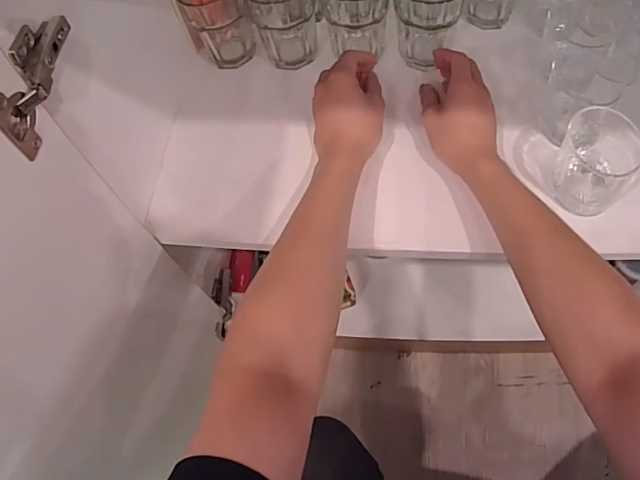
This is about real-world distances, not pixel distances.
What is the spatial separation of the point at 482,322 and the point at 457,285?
0.254 feet

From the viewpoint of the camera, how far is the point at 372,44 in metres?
0.600

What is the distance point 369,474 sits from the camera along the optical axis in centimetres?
59.4

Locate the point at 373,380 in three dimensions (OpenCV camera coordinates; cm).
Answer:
(9.5, 25.8, 92.0)

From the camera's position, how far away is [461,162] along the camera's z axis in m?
0.490

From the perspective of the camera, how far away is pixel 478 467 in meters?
0.829

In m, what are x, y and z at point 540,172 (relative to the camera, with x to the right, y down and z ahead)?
(0.245, -0.072, 0.535)

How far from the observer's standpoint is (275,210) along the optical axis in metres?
0.553

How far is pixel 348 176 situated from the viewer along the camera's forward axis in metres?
0.501

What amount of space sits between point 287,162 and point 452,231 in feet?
0.646

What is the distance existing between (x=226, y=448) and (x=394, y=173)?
36.0 centimetres

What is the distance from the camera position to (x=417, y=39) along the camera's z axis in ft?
1.940

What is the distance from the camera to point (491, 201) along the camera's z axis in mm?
463

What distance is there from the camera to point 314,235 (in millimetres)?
448

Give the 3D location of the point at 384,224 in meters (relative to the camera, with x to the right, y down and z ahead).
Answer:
(0.067, -0.016, 0.542)
